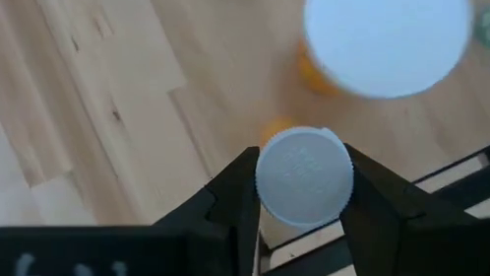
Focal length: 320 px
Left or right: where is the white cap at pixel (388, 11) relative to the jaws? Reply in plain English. Aligning the TCP with the white cap at pixel (388, 11) requires a shift to the right.
